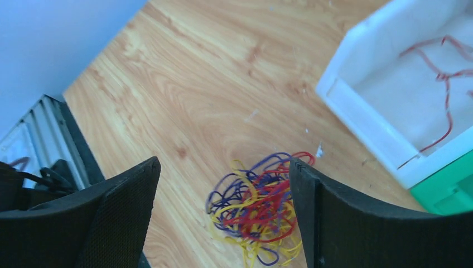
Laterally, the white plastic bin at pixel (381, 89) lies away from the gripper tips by 0.159 m to the right.
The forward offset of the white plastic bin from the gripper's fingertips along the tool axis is 0.113 m.
